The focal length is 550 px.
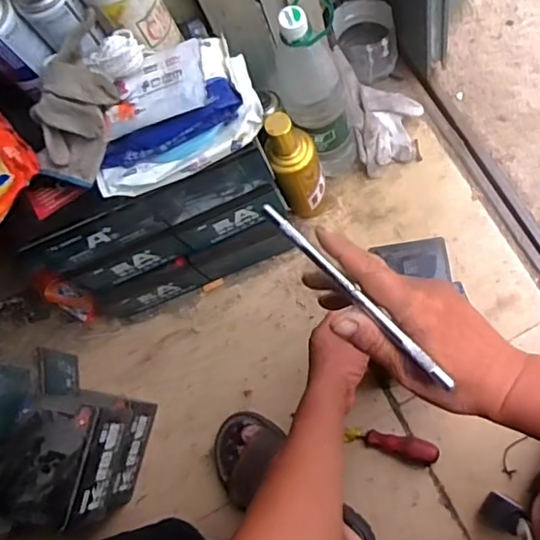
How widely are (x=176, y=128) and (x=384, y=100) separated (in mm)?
418

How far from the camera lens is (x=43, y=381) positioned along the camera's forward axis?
84.0cm

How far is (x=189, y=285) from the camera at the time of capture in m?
0.91

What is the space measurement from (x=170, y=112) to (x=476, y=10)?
26.52 inches

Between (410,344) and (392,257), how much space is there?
0.33 metres

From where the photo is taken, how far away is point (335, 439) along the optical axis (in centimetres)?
52.1

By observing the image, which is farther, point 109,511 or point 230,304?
point 230,304

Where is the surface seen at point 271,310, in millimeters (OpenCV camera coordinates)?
(7, 66, 883)

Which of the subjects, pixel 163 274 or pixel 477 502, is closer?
pixel 477 502

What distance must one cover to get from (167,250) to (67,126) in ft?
0.74

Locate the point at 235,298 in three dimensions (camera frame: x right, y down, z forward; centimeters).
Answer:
(-4.9, 4.7, 90.9)

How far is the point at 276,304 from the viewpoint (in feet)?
2.90

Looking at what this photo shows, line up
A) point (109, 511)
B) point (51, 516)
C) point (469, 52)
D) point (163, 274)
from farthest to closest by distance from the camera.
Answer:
1. point (469, 52)
2. point (163, 274)
3. point (109, 511)
4. point (51, 516)

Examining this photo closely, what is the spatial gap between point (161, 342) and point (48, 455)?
255 mm

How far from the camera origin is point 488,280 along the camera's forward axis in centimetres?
81.5

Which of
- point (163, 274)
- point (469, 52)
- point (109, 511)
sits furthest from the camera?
point (469, 52)

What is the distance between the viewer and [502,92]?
3.001 feet

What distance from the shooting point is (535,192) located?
84.3 centimetres

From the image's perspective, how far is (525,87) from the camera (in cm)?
91.3

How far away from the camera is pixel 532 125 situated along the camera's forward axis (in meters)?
0.89

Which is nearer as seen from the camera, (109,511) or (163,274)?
(109,511)

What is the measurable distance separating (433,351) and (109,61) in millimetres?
469

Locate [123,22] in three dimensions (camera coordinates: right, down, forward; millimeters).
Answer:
(-145, -255, 624)
